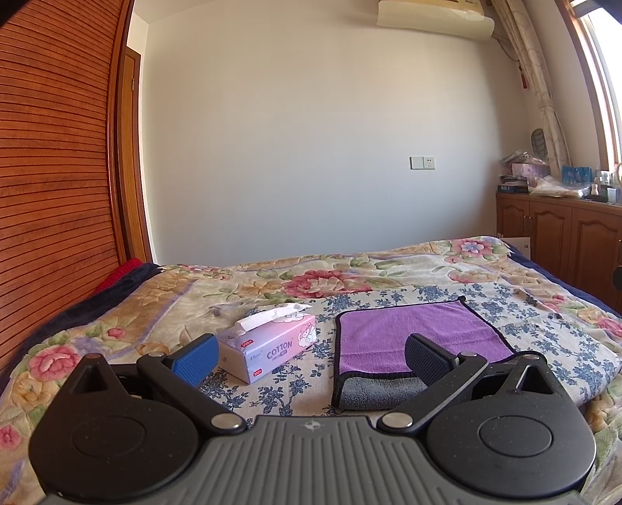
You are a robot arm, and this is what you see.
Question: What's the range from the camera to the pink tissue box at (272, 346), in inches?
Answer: 16.0in

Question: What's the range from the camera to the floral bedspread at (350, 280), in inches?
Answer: 34.7in

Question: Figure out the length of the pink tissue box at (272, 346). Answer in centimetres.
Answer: 16.4cm

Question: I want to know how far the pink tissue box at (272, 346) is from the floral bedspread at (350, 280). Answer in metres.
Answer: 0.511m

